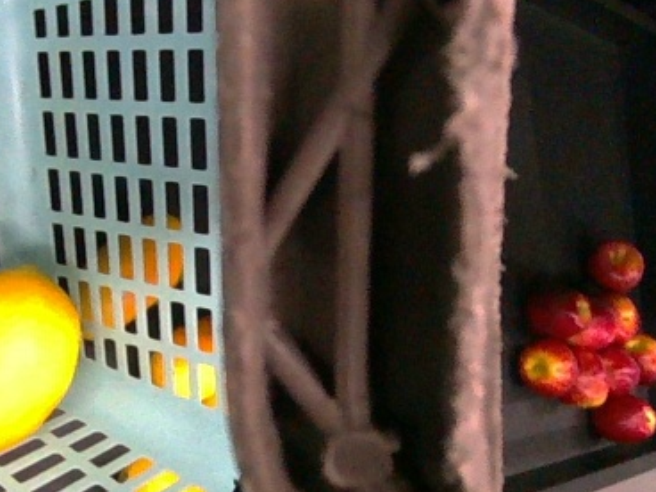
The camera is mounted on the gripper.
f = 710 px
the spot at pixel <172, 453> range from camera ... 29cm
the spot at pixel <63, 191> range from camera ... 31cm
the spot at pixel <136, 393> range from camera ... 31cm
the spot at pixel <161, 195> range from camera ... 28cm
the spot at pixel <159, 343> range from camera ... 30cm
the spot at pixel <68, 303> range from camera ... 30cm
